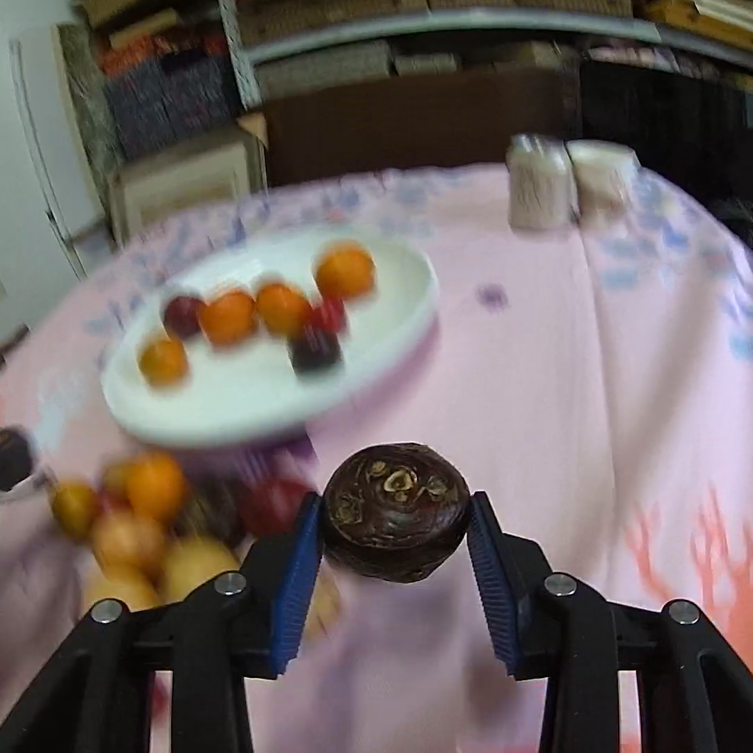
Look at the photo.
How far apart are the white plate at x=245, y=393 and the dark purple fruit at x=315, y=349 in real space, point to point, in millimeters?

Approx. 58 millimeters

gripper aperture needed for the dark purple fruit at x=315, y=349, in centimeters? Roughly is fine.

Approx. 3 centimeters

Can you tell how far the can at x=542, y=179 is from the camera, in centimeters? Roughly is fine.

Approx. 35 centimeters

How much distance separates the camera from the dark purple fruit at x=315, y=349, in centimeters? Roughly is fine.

Approx. 25 centimeters

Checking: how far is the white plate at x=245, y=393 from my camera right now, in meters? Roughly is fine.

Approx. 0.27 meters

